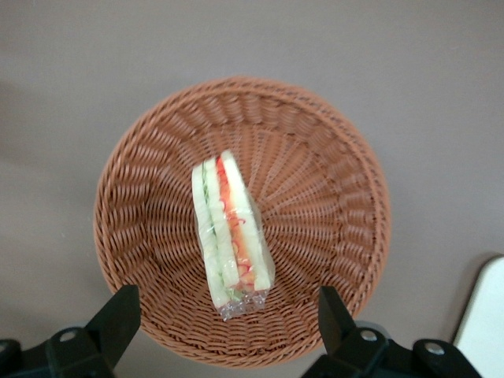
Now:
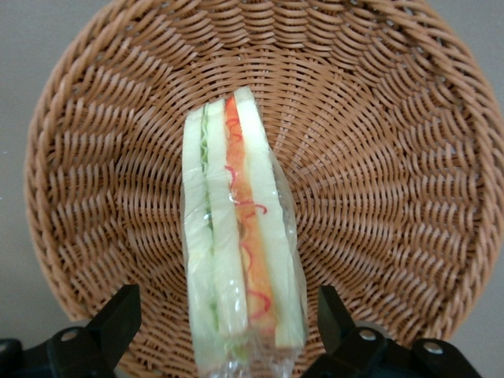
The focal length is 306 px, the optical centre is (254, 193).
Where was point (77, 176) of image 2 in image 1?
[124, 214]
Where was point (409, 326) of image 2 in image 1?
[347, 292]
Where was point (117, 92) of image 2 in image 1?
[148, 159]
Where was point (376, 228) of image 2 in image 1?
[320, 231]
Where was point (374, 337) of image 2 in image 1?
on the gripper
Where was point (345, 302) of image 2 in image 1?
[308, 286]
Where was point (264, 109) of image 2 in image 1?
[240, 162]
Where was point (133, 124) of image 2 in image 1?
[156, 177]
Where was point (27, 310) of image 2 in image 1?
[82, 316]
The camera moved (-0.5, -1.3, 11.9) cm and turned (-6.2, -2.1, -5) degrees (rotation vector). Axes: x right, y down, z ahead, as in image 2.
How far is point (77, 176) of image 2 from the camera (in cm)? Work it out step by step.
Match in image 1: (124, 214)
Lens distortion: small
With the camera's turn undone = (124, 214) rotated by (6.2, 2.1, 5) degrees = (137, 170)
Disparity in x = 137 - 77 = 60 px
Pixels from centre = 137 - 254 = -117 px
Depth = (focal length · move right - pixels from centre · move ahead) / disparity = (306 · (-0.5) - (-117) · 11.9) / 60 = (-153 - (-1392.3)) / 60 = 1239.3 / 60 = 20.7 cm
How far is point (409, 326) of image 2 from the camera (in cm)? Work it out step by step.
Match in image 1: (347, 292)
Lens distortion: small
With the camera's turn undone = (347, 292) rotated by (6.2, 2.1, 5) degrees = (349, 265)
Disparity in y = 265 - 326 = -61 px
Pixels from centre = 265 - 193 = 72 px
Depth = (focal length · move down - pixels from centre · move ahead) / disparity = (306 · (-1.3) - 72 · 11.9) / (-61) = (-397.8 - 856.8) / (-61) = -1254.6 / (-61) = 20.6 cm
